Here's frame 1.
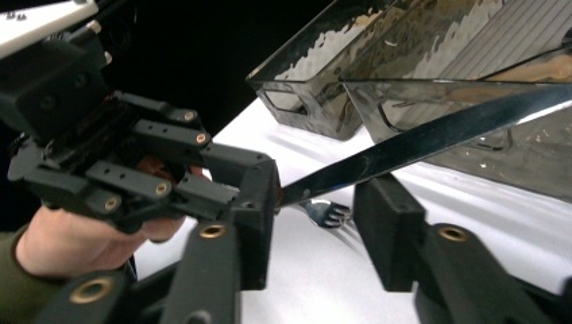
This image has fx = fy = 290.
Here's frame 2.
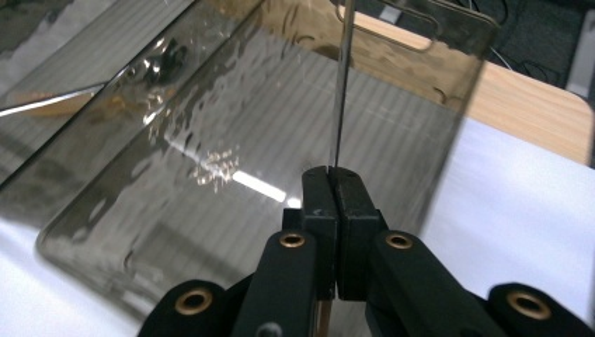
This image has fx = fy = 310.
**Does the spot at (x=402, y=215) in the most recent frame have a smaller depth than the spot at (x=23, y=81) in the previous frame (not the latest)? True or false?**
false

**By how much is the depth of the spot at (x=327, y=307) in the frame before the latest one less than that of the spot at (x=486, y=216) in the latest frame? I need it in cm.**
4.1 centimetres

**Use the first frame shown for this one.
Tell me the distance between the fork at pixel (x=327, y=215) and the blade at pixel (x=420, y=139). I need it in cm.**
16.2 centimetres

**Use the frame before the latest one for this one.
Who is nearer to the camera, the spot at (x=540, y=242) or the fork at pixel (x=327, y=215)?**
the spot at (x=540, y=242)

